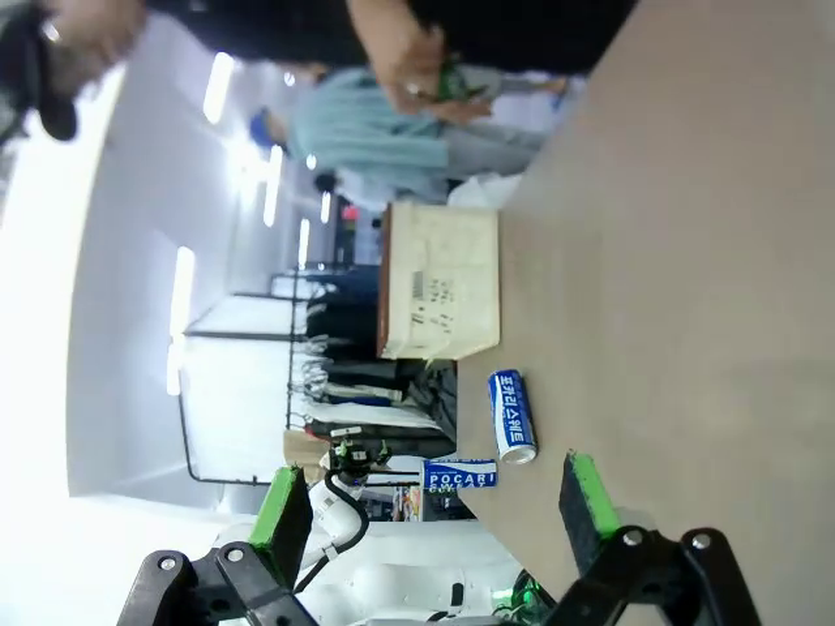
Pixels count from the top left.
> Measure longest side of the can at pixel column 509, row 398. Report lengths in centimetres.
14 centimetres
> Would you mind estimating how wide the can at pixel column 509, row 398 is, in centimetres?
5 centimetres
